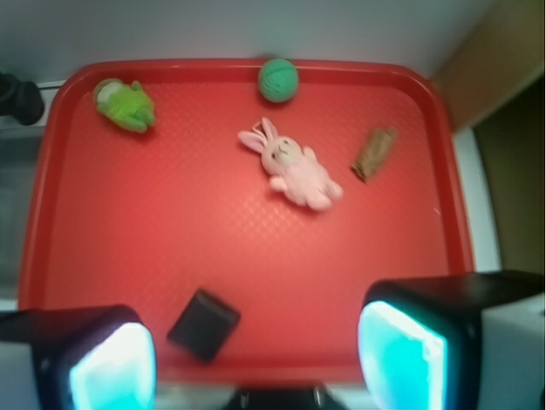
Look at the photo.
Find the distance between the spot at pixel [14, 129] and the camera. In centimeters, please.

Approx. 28.0 centimeters.

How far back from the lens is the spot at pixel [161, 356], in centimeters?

Approx. 23.7 centimeters.

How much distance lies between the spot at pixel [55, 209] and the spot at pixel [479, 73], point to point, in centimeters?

Approx. 42.0 centimeters.

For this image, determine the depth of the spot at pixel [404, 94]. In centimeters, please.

Approx. 29.7 centimeters.

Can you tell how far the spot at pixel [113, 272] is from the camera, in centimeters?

Approx. 25.0 centimeters.

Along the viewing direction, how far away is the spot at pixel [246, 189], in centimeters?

Approx. 26.9 centimeters.

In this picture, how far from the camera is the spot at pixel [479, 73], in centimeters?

Approx. 24.2 centimeters.

